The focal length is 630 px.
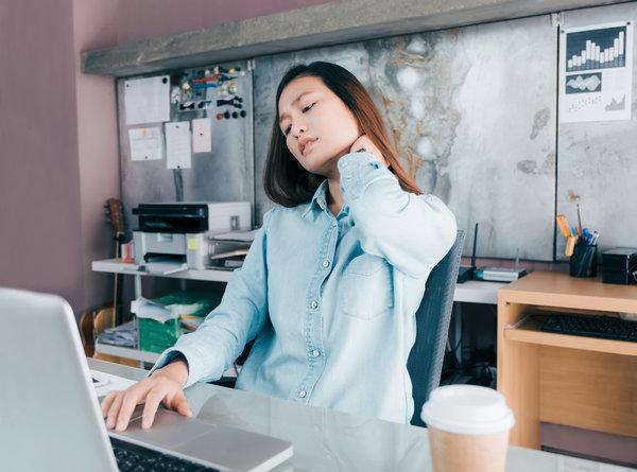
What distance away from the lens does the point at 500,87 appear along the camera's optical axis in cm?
240

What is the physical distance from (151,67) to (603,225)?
2223mm

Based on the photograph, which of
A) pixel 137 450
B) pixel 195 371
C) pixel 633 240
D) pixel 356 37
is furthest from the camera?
pixel 356 37

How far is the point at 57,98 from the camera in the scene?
10.8 feet

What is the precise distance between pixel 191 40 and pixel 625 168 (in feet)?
6.22

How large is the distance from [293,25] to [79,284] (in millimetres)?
1790

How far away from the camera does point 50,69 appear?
331 centimetres

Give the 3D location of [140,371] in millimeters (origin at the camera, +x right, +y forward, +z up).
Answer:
(-310, 1097, -237)

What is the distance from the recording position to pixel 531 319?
210 centimetres

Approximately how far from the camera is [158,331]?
2.80 meters

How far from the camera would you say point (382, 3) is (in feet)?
7.58

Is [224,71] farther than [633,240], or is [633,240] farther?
[224,71]

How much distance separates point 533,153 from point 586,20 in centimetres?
49

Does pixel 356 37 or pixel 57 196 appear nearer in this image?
pixel 356 37

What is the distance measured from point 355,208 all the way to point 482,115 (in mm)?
1499

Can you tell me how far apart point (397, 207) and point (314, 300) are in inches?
9.9

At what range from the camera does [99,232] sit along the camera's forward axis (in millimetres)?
3371

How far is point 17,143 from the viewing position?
3.41 metres

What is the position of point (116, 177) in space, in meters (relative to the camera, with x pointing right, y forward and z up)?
(-1.12, 3.49, 0.32)

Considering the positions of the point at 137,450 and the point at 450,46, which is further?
the point at 450,46

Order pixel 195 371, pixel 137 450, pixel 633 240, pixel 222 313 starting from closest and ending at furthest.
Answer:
pixel 137 450, pixel 195 371, pixel 222 313, pixel 633 240

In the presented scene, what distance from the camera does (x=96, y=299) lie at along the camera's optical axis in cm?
336

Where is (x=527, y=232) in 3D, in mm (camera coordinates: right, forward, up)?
(790, 2383, 12)
